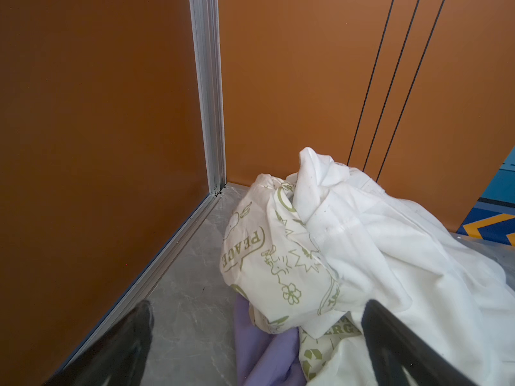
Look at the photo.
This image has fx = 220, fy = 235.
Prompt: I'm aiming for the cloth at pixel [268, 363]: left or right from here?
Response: right

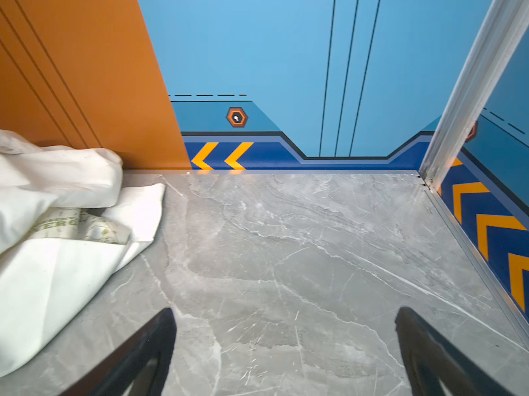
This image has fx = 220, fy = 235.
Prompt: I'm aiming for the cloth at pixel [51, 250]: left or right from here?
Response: left

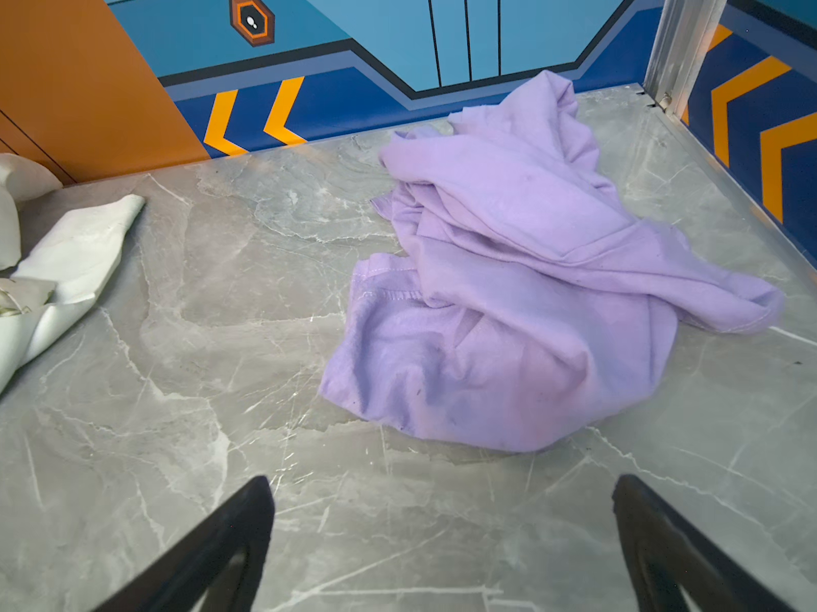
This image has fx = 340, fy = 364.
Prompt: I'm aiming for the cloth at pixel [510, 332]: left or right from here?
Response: right

